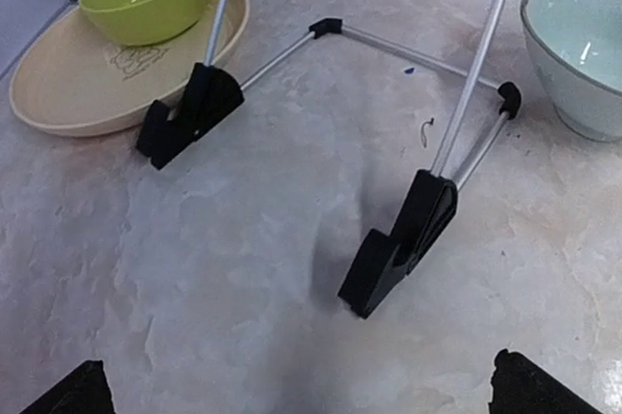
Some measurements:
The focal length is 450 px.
When the bowl near (131, 14) is dragged toward the photo's centre, which side of it trails, right or left?
1: right 2: left
2: left
Was the camera aimed too far left to have the tan plate near (80, 84) centred?
1: no 2: yes
1: no
